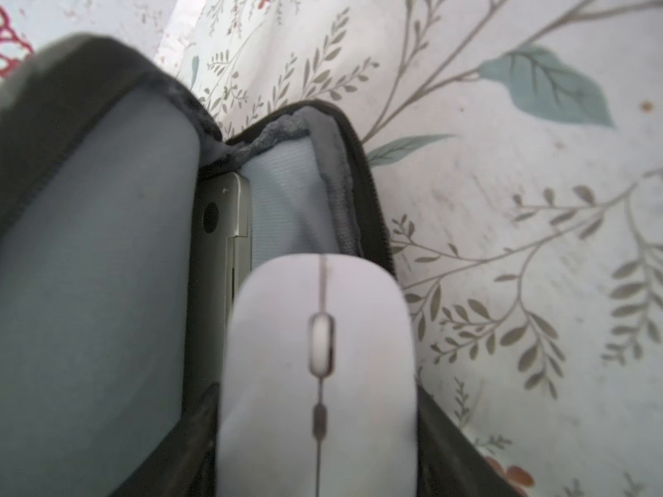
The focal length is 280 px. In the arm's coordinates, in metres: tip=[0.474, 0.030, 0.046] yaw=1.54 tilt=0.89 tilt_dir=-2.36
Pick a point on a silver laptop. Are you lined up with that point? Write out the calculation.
Silver laptop: pixel (236, 214)
Where the gripper would land if it went straight down: (316, 403)
Gap right in the image ≈ -0.053 m
Gap up in the image ≈ 0.067 m
Image right, in the arm's axes = (cos(yaw), sin(yaw)) = (cos(1.54), sin(1.54)) = (0.031, 1.000)
Image up, in the arm's axes = (-sin(yaw), cos(yaw)) = (-1.000, 0.031)
Move = gap right · image right + gap up · image up = -0.053 · (0.031, 1.000) + 0.067 · (-1.000, 0.031) = (-0.069, -0.051) m
Target = tip + move = (0.474, 0.030) + (-0.069, -0.051) = (0.405, -0.021) m
Distance to move = √((-0.069)² + (-0.051)²) = 0.086 m
Lined up (within 0.02 m)? 0.086 ≥ 0.02, so no
